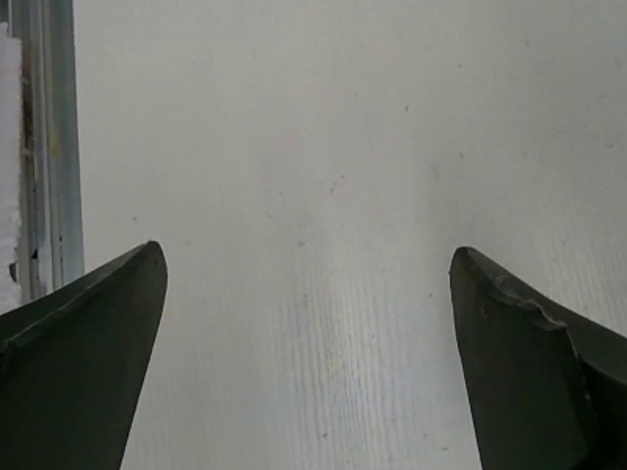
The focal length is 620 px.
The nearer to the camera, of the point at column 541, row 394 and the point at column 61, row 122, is the point at column 541, row 394.
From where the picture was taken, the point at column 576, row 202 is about 28 cm away.
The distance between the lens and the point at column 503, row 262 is 29 cm.
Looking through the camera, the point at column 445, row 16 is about 31 cm away.
